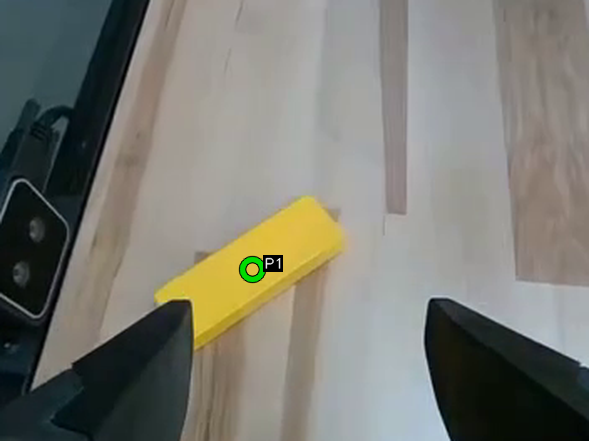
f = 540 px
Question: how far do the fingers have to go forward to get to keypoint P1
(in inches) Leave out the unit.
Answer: 4

